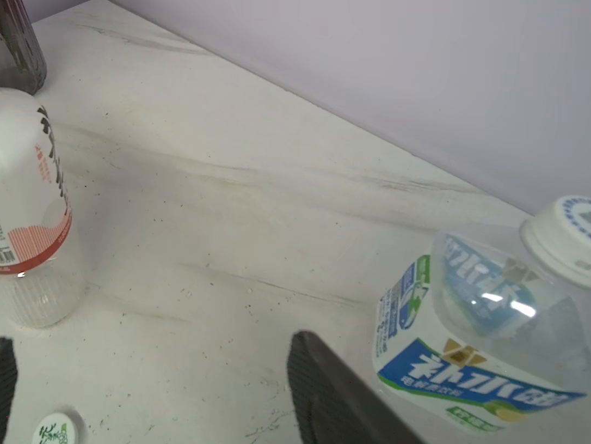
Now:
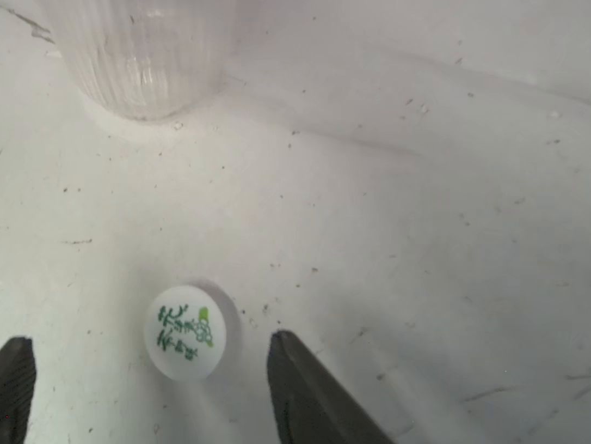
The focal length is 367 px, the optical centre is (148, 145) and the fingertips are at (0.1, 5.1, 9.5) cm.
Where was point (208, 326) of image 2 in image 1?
[65, 434]
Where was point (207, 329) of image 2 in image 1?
[65, 436]
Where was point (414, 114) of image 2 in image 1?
[184, 297]
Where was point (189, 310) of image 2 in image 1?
[56, 426]
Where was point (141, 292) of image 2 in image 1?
[31, 421]
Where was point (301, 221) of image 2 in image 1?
[123, 366]
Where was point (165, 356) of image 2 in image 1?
out of view
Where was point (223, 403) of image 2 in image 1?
out of view
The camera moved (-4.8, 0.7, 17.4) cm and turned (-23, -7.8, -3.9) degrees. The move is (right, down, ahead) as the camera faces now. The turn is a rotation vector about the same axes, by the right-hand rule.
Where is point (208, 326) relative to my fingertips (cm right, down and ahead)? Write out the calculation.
Same point in image 1: (65, 434)
Lens distortion: small
With the camera's turn undone = (65, 434) rotated by (23, 7.8, 3.9) degrees = (116, 238)
Shift in x = 116 - 208 = -92 px
Pixels from centre = 116 - 148 = -32 px
Depth = (focal length × move right - pixels from centre × move ahead) / shift = (367 × (-4.8) - (-32) × 17.4) / (-92) = (-1761.6 - (-556.8)) / (-92) = -1204.8 / (-92) = 13.1 cm
Right of the camera ≈ 2.1 cm
Down from the camera ≈ 6.0 cm
From the fingertips = (right, down, depth) - fingertips = (2.1, 6.0, 13.1) - (0.1, 5.1, 9.5) = (2.0, 0.9, 3.6) cm
Is that point where the fingertips would close? no
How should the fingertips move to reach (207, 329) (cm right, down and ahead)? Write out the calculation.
Same point in image 1: (65, 436)
Lens distortion: small
With the camera's turn undone = (65, 436) rotated by (23, 7.8, 3.9) degrees = (116, 240)
Shift in x = 116 - 207 = -91 px
Pixels from centre = 116 - 148 = -32 px
Depth = (focal length × move right - pixels from centre × move ahead) / shift = (367 × (-4.8) - (-32) × 17.4) / (-91) = (-1761.6 - (-556.8)) / (-91) = -1204.8 / (-91) = 13.2 cm
Right of the camera ≈ 2.1 cm
Down from the camera ≈ 6.2 cm
From the fingertips = (right, down, depth) - fingertips = (2.1, 6.2, 13.2) - (0.1, 5.1, 9.5) = (2.0, 1.1, 3.7) cm
Is that point where the fingertips would close? no
